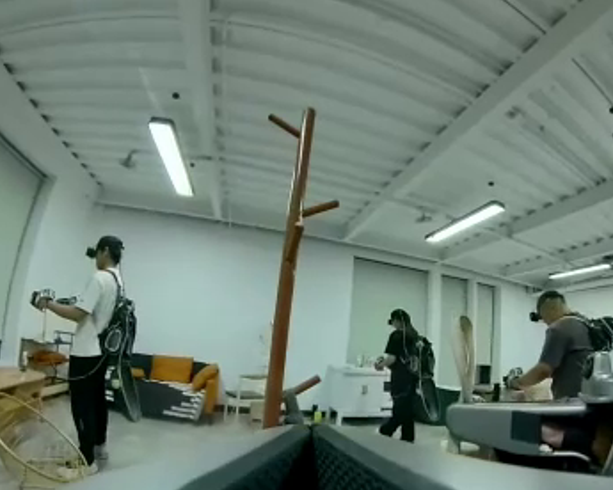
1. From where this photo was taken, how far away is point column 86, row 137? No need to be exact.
294 cm.
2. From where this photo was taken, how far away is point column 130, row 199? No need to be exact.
436 cm.
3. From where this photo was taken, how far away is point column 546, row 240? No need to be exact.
413 cm.
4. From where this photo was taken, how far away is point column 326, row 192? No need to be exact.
397 cm.
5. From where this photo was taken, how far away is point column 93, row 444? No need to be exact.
136 cm.
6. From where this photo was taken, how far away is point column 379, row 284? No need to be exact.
513 cm.
